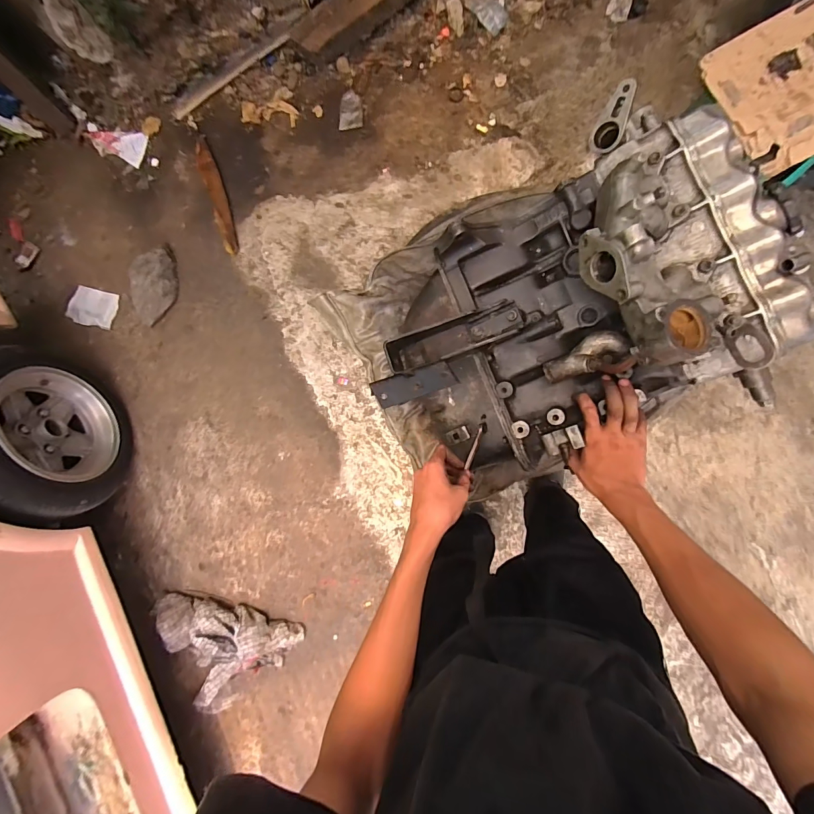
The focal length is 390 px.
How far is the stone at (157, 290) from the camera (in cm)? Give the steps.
Edge pixels: (147, 251), (154, 325)
Physical span: about 25.8 cm
Apparent span = sqrt((154 - 147)^2 + (325 - 251)^2) = 74 px
Depth = focal length * physical span / apparent span = 390 * 25.8 / 74 = 136.0 cm
